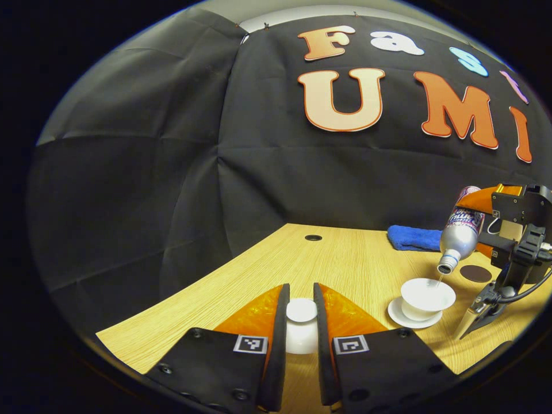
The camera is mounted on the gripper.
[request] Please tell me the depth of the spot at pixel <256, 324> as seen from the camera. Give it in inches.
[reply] I'd estimate 3.3 in.
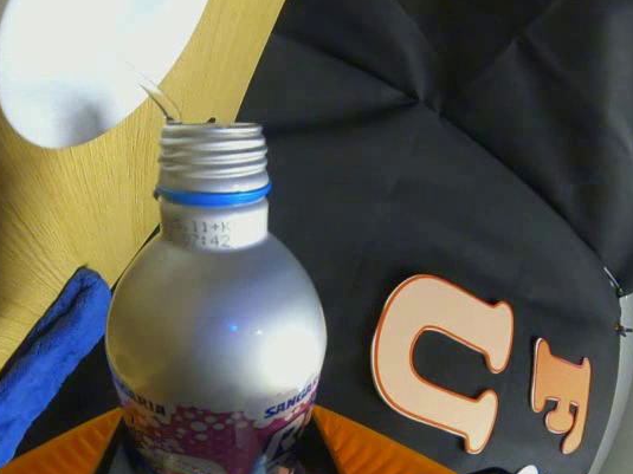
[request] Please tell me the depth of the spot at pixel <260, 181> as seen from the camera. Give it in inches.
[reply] I'd estimate 3.4 in.
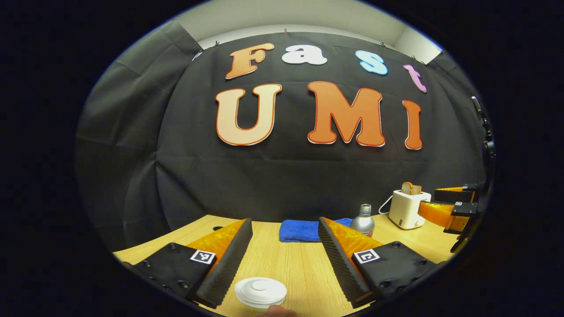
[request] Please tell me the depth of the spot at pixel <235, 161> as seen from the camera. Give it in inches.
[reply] I'd estimate 23.2 in.
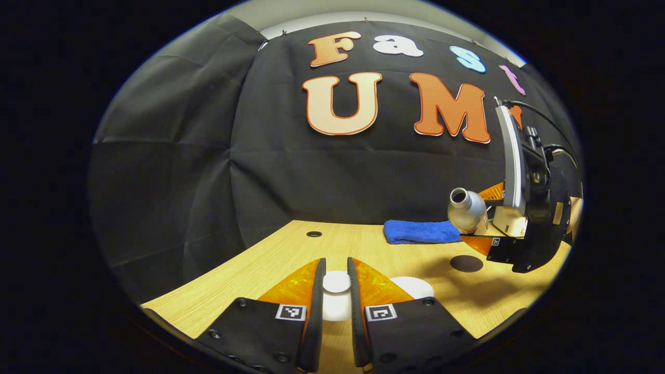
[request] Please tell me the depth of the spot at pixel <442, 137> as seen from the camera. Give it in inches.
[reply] I'd estimate 19.6 in.
